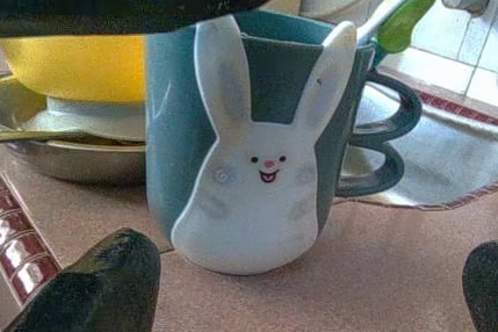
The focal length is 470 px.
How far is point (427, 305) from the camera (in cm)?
19.6
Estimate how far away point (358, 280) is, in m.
0.205
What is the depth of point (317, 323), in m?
0.177
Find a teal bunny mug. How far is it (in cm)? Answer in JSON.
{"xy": [255, 92], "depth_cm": 14.1}
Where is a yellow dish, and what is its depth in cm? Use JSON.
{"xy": [72, 69], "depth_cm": 23.1}
